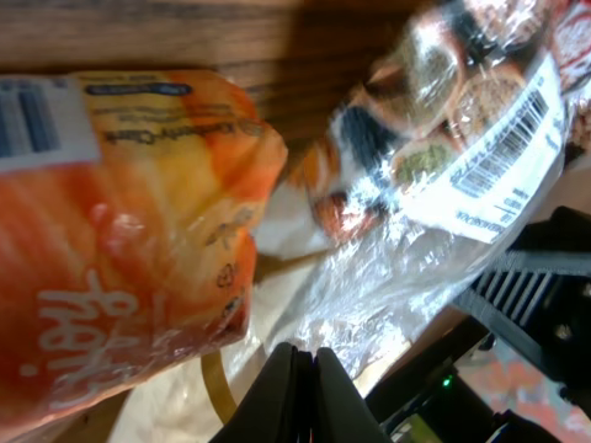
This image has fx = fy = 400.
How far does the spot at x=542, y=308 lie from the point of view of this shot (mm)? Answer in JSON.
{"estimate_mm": 169}
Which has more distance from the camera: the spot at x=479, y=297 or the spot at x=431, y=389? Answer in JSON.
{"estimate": "spot at x=431, y=389"}
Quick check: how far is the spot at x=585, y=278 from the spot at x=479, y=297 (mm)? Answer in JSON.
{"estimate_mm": 44}
